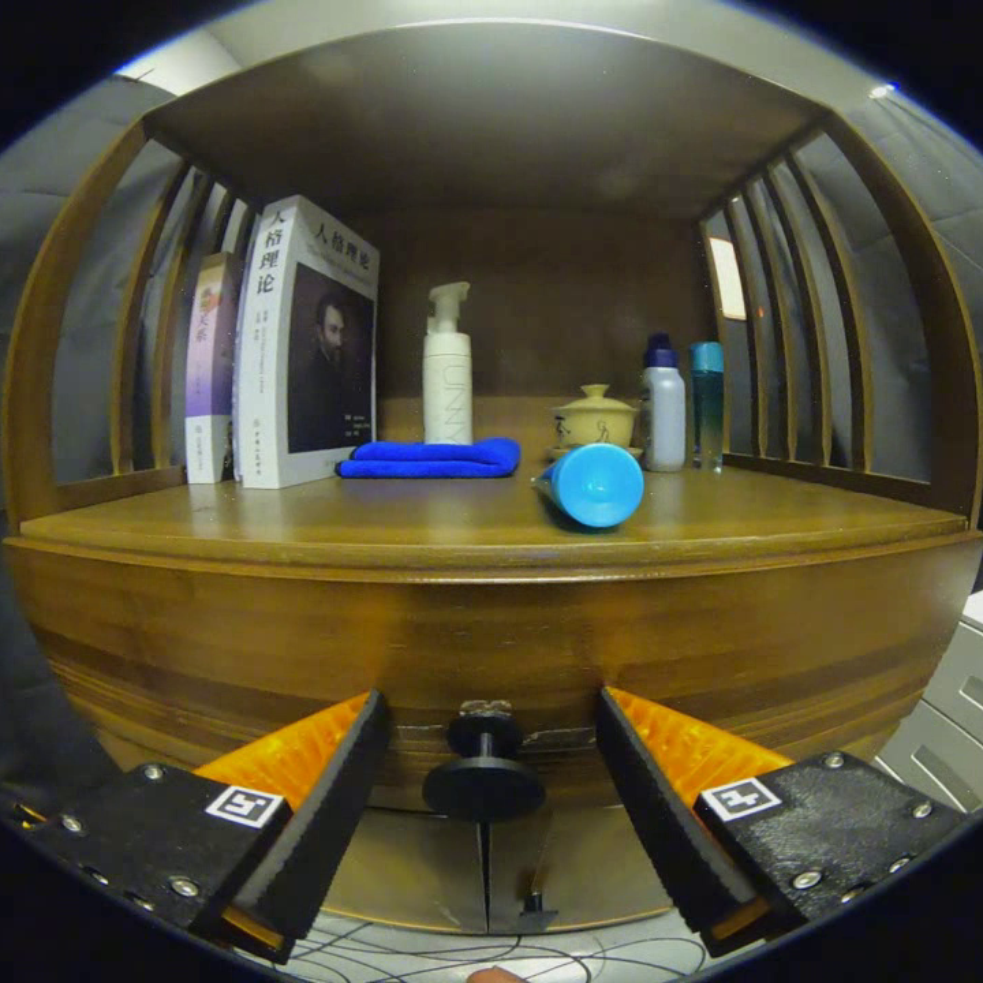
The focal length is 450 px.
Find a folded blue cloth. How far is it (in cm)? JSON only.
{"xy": [430, 459], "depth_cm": 35.6}
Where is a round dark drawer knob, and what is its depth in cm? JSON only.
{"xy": [483, 776], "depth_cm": 10.6}
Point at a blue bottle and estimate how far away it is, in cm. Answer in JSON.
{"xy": [593, 485], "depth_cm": 15.8}
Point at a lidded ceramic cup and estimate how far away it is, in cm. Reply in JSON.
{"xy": [595, 417], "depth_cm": 36.8}
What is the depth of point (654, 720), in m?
0.115
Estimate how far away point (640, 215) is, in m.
0.427
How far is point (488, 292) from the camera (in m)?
0.471
